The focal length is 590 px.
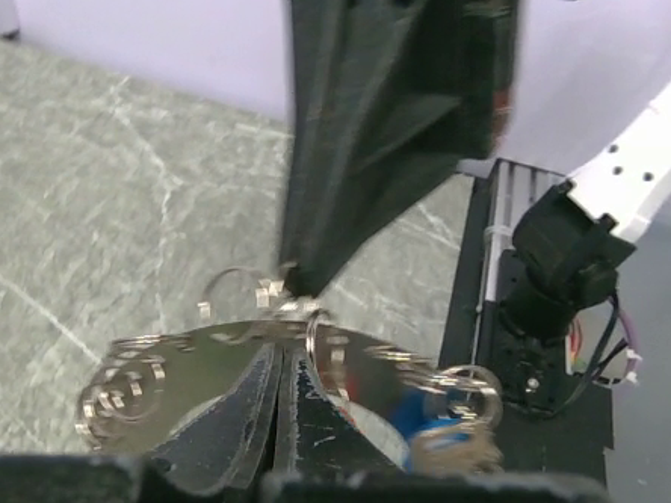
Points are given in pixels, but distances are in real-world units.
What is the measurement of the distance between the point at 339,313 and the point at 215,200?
0.20 m

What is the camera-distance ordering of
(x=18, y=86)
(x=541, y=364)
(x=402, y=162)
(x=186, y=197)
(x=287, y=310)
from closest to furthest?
(x=287, y=310) → (x=402, y=162) → (x=541, y=364) → (x=186, y=197) → (x=18, y=86)

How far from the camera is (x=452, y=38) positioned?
17.7 centimetres

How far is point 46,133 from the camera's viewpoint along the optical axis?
0.69m

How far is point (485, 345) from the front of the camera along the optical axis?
0.55m

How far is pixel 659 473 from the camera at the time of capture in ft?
1.60

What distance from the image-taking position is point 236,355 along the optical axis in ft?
0.55

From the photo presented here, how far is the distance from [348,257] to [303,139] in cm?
3.7

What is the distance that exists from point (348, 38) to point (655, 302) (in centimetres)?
60.6

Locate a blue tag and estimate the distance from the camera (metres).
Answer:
(420, 416), 0.168 metres

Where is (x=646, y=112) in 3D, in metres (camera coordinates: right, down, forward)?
(0.235, -0.105, 0.463)

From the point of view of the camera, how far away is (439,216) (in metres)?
0.70

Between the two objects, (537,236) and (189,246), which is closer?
(537,236)

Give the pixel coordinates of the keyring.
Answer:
(141, 375)

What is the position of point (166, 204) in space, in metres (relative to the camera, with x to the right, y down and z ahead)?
(-0.181, -0.050, 0.631)

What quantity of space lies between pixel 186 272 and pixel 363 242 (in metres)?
0.41

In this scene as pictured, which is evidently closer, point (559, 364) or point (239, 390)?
point (239, 390)

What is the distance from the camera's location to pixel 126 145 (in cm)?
69.5

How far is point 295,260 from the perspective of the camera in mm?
160
